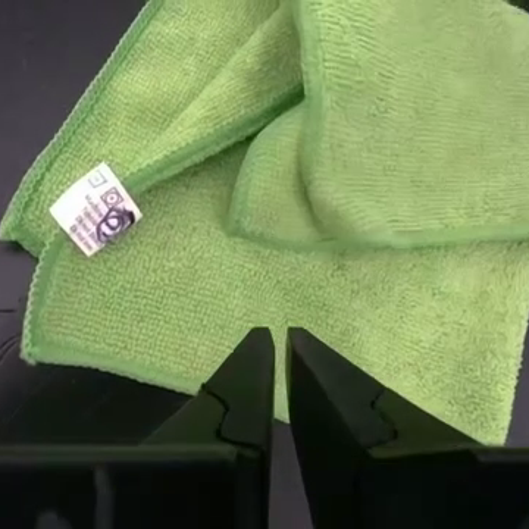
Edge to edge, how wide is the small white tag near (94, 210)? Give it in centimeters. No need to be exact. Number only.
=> 2
